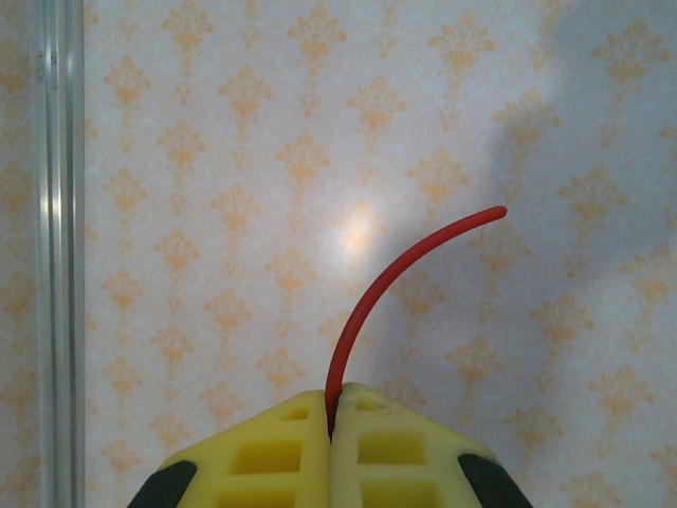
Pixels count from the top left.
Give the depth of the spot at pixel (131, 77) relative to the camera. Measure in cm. 46.6
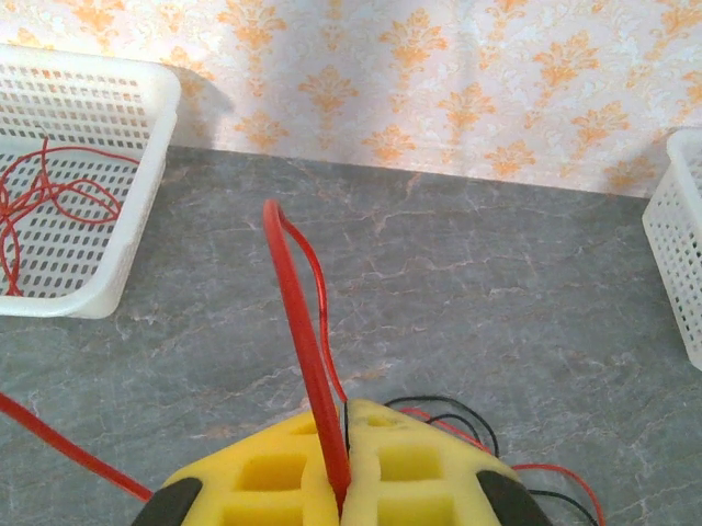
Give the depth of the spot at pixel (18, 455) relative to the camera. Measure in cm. 33.5
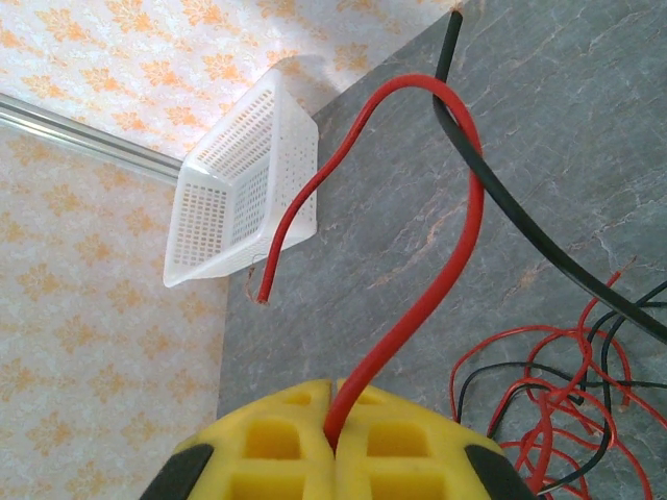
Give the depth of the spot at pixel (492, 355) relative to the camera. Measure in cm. 34.5
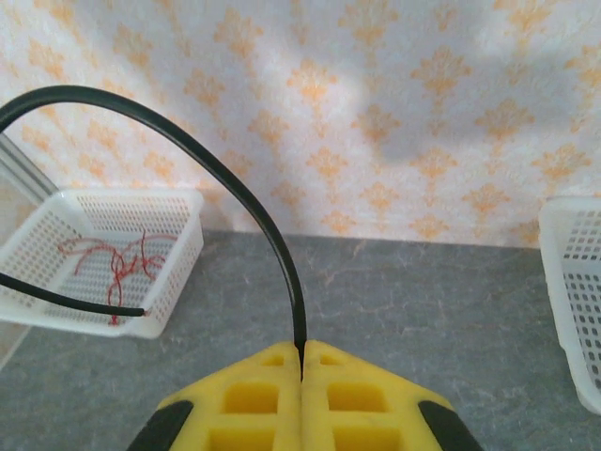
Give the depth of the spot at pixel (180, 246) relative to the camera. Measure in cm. 54.5
